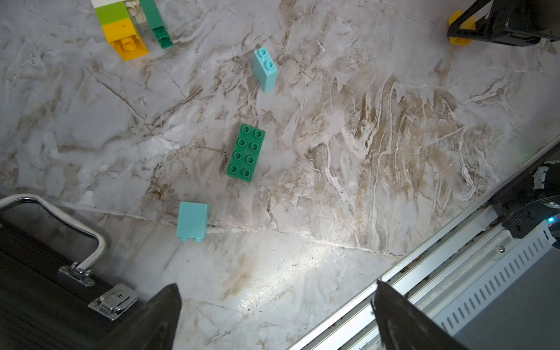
Is the yellow brick at column 123, row 37 at a distance of more than 40 centimeters from the gripper's fingertips, in a straight line? Answer yes or no. no
Someone wants to drag the yellow brick at column 123, row 37 to the little light-blue brick at column 265, row 69. Do they drag it right or left in the picture? right
Which vertical image direction gets the gripper lined up with the little light-blue brick at column 265, row 69? up
